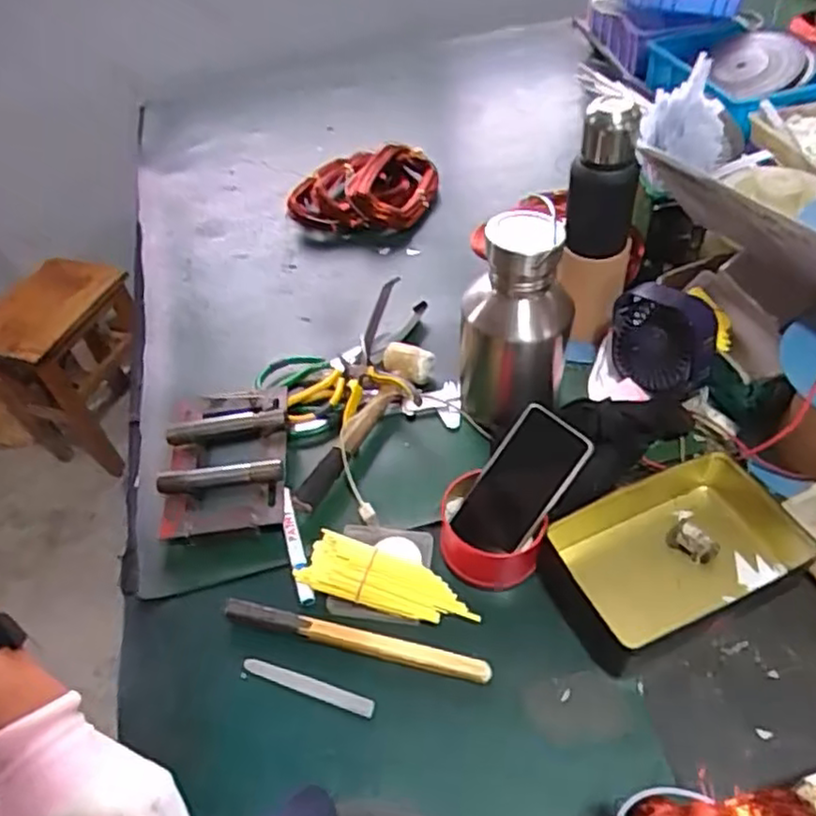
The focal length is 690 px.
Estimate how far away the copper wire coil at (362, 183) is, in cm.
111.5
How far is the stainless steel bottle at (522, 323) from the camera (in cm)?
75.5
